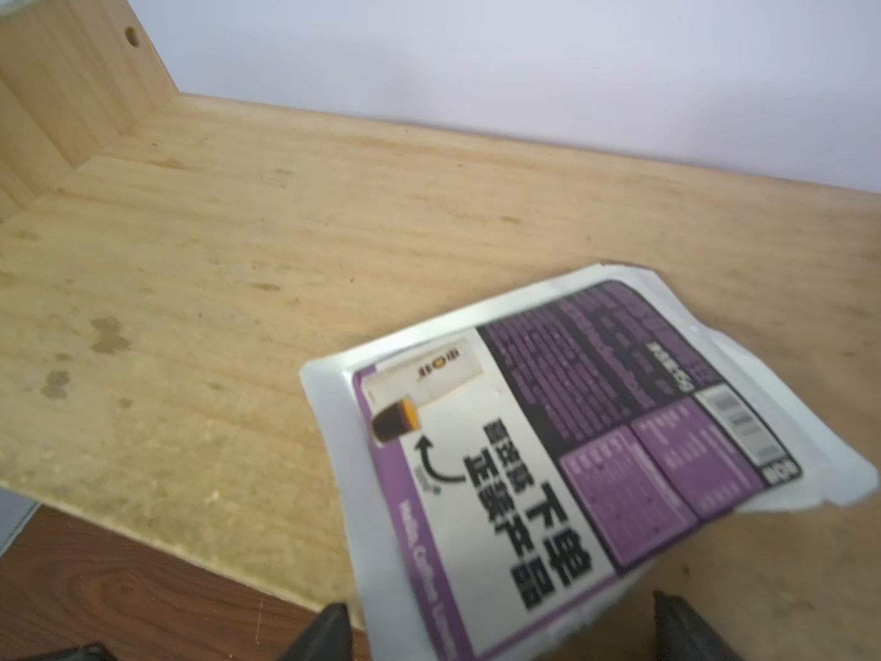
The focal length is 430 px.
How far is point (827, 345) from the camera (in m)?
0.13
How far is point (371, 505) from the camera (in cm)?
9.9
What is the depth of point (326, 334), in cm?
13.9
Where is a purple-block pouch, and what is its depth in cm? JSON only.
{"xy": [551, 463], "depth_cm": 10.3}
